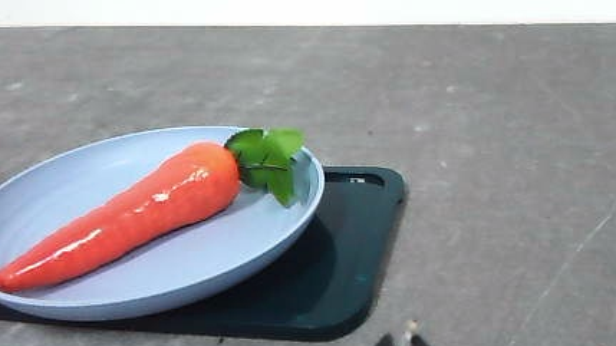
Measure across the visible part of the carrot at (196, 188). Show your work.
Actual span ≈ 14.3 cm
Endpoints: (33, 245), (290, 156)
Span in the image = √((290 − 33)² + (245 − 156)²) = 272 px
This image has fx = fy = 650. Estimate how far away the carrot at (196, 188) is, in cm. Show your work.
Depth = focal length × actual span ÷ span in the image = 650 × 14.3 ÷ 272 = 34.2 cm
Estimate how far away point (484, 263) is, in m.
0.35
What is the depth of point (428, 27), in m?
0.73
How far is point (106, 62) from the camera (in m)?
0.67
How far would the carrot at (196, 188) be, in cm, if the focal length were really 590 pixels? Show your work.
Depth = focal length × actual span ÷ span in the image = 590 × 14.3 ÷ 272 = 31.0 cm
